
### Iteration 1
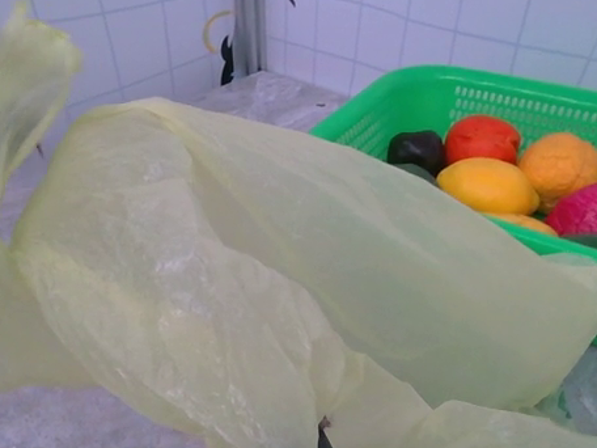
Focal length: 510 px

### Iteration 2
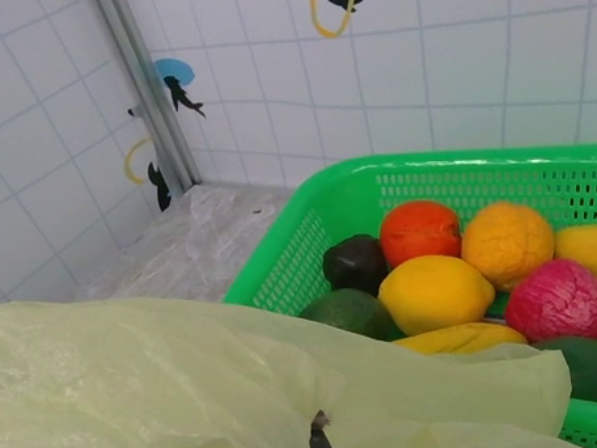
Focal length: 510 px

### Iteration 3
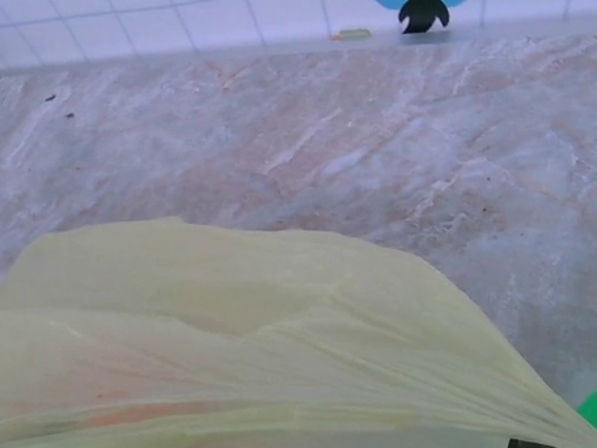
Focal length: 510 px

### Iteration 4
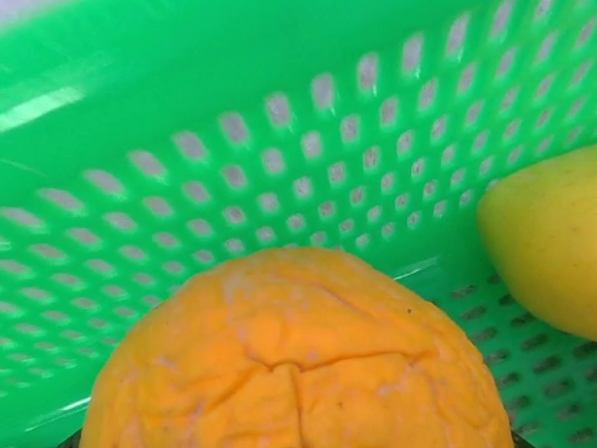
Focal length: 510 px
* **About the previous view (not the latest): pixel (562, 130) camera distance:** 32.4cm
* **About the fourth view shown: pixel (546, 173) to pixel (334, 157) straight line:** 5.4cm
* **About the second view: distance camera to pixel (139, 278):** 62.5cm
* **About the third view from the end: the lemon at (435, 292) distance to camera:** 39.3cm
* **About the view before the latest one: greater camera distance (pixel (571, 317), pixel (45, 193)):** pixel (45, 193)
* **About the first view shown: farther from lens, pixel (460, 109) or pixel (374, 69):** pixel (374, 69)
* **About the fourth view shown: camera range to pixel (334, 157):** 9.6cm
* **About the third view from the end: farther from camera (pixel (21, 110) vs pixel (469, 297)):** pixel (21, 110)
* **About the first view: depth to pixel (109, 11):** 66.6cm
